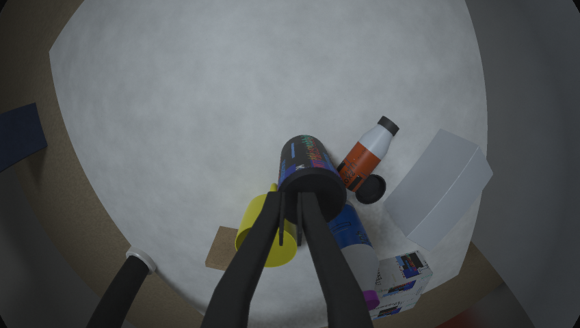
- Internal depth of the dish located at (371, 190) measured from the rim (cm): 1.0 centimetres
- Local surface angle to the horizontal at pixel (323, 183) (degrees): 0 deg
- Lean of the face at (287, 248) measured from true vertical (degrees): 1 deg
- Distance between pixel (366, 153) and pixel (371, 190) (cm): 9.3 centimetres
